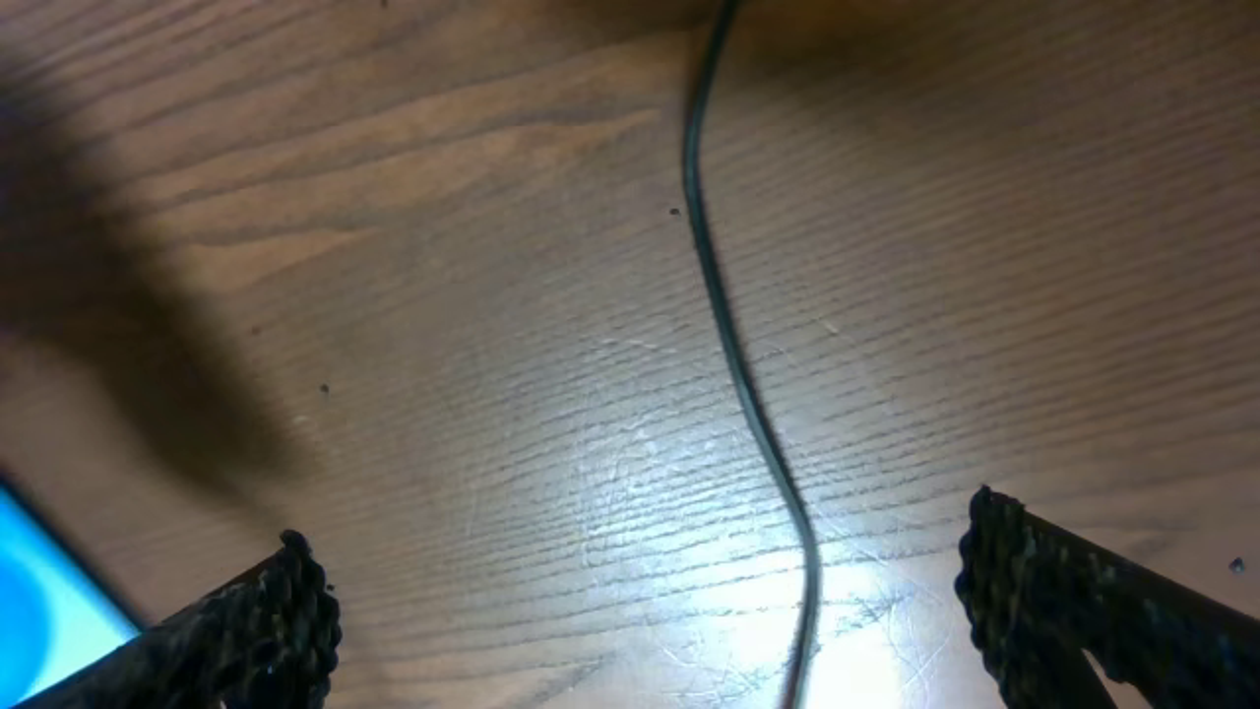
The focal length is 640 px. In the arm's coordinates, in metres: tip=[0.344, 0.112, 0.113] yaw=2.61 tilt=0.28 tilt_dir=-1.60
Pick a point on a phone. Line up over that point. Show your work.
Phone: at (67, 621)
Going straight down, the gripper lands at: (675, 389)
Error right in the image ≈ -0.252 m
Error up in the image ≈ -0.111 m
Image right, in the arm's axes = (cos(yaw), sin(yaw)) = (cos(2.61), sin(2.61)) = (-0.862, 0.507)
Image up, in the arm's axes = (-sin(yaw), cos(yaw)) = (-0.507, -0.862)
Move = error right · image right + error up · image up = -0.252 · (-0.862, 0.507) + (-0.111) · (-0.507, -0.862) = (0.274, -0.032) m
Target = tip + move = (0.344, 0.112) + (0.274, -0.032) = (0.618, 0.080) m
Length of the move = √(0.274² + (-0.032)²) = 0.276 m
Lined up to begin with (within 0.02 m)? 0.276 ≥ 0.02, so no
